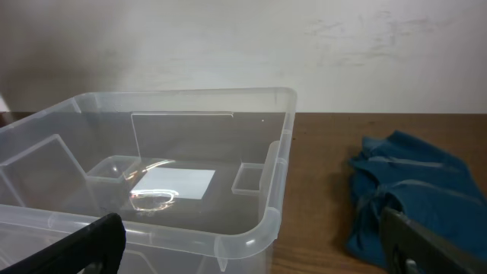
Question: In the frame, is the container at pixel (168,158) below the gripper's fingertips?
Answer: no

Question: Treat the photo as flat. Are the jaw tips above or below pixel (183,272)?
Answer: above

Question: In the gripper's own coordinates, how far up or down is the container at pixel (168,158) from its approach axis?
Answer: down by 16.4 cm

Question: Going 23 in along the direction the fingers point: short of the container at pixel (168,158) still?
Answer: no

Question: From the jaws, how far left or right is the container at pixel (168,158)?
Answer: left by 14.2 cm

